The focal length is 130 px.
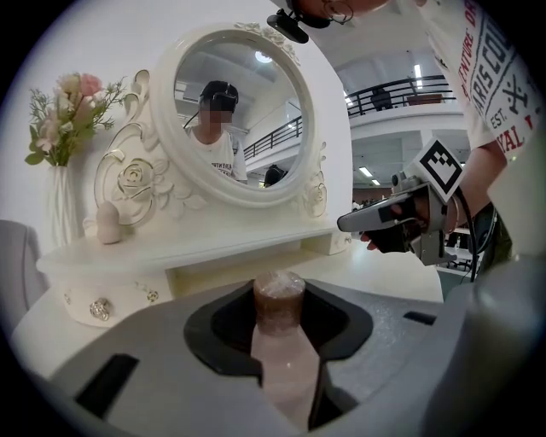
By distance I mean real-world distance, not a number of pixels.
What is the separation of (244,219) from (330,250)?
27.5 centimetres

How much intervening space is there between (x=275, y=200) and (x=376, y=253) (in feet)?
1.31

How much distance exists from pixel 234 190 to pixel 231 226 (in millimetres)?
82

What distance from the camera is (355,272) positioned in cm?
26.7

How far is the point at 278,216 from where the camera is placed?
1.236 ft

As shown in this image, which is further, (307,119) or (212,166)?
(307,119)

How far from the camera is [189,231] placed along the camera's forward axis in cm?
22.8

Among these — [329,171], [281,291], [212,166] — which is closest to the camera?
[281,291]

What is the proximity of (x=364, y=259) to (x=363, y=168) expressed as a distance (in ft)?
17.59

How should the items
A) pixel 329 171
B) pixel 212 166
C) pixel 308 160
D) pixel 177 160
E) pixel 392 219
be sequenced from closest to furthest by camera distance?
pixel 392 219 → pixel 177 160 → pixel 212 166 → pixel 308 160 → pixel 329 171

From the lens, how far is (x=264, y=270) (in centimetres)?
30.1

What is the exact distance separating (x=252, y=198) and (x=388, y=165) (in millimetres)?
5726

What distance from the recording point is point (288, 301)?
6.8 cm

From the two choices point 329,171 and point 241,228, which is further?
point 329,171

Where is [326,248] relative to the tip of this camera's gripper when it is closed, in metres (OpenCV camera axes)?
(0.155, 0.045, 0.276)

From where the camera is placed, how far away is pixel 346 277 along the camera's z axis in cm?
24.9

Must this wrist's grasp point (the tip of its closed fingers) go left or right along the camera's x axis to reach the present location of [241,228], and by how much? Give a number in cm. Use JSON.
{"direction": "left", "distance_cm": 8.7}

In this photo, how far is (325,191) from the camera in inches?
20.25

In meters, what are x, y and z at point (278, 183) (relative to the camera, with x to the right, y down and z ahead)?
(0.011, -0.100, 0.372)

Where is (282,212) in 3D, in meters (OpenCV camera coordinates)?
(0.024, -0.017, 0.384)

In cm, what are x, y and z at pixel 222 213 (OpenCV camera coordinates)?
(-11.4, -0.8, 26.9)

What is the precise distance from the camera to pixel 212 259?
0.492ft

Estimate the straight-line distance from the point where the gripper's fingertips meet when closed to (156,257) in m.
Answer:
0.14

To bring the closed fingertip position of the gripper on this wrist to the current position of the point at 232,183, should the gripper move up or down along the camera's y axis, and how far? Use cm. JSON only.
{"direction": "up", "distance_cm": 12.5}

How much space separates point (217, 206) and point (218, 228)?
4.7 centimetres

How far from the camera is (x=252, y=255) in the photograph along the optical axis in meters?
0.35

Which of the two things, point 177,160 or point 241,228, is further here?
point 241,228
